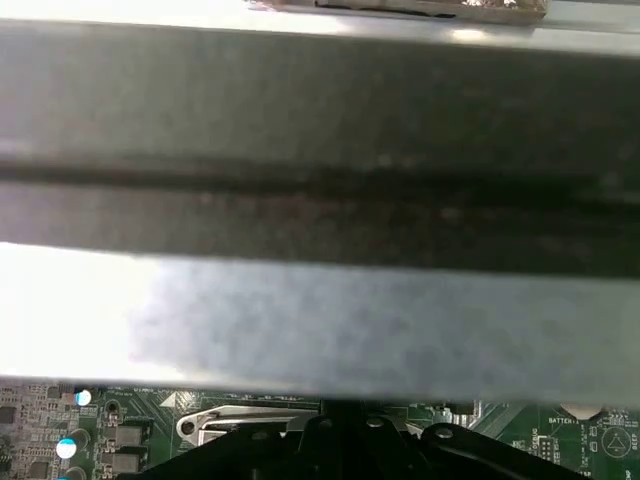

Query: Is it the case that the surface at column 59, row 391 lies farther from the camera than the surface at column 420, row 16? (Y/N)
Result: N
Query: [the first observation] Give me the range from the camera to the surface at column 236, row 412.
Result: 6.3 inches
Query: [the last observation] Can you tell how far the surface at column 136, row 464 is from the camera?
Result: 6.0 inches
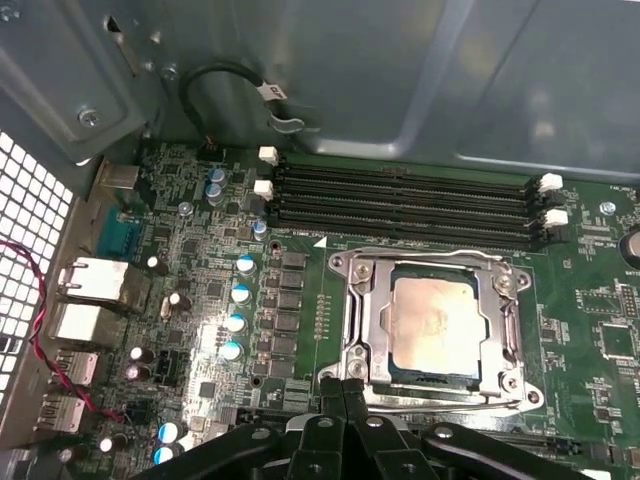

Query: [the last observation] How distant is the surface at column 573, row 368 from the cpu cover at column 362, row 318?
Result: 4.0 inches
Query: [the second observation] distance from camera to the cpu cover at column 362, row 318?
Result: 7.3 inches
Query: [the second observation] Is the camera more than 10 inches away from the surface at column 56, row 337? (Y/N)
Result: N
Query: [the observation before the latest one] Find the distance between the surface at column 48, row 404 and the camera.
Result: 6.3 inches
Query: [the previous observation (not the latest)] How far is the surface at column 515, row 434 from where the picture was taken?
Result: 6.5 inches
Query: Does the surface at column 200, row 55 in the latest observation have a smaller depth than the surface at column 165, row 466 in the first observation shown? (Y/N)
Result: N
